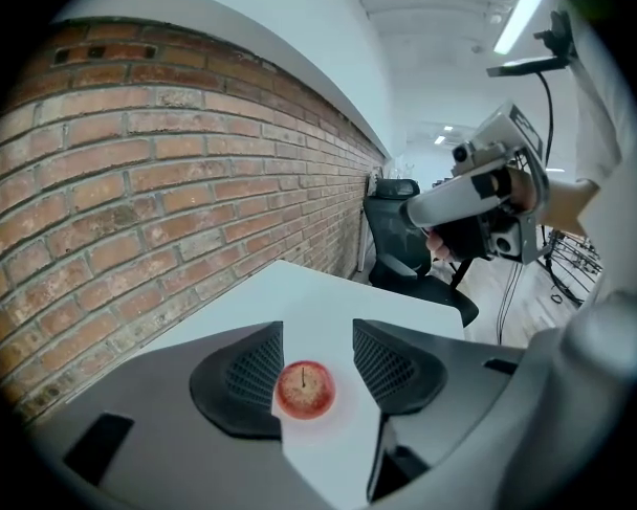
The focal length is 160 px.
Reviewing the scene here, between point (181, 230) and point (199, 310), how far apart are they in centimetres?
20.7

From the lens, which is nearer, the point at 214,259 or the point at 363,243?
the point at 214,259

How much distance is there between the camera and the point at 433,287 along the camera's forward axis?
0.806 metres

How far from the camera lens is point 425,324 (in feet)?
0.972

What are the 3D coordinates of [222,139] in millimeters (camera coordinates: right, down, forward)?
(-238, -283, 298)

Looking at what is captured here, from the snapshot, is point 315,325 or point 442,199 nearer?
point 442,199

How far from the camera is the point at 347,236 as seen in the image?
1.259 metres

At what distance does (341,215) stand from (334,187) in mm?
216

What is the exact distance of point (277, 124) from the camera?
41.9 cm

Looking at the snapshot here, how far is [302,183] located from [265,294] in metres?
0.460

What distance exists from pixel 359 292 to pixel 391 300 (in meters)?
0.083

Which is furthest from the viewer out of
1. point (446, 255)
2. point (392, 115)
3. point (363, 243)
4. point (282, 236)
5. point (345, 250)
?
point (392, 115)

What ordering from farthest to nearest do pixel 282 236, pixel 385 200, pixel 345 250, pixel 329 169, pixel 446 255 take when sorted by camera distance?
pixel 345 250, pixel 385 200, pixel 329 169, pixel 282 236, pixel 446 255

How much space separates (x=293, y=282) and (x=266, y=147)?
0.428 meters

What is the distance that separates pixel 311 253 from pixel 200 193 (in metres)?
0.579

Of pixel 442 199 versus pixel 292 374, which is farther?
pixel 292 374

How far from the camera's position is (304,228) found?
703 mm

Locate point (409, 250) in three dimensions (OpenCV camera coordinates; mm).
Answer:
(598, -24, 955)

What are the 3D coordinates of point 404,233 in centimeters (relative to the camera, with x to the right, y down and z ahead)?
(57.0, -14.2, 95.4)

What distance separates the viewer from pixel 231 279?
42.1 centimetres

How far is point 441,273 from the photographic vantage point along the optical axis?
165.2 cm

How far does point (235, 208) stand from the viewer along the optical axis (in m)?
0.388

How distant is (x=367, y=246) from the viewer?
5.791 feet
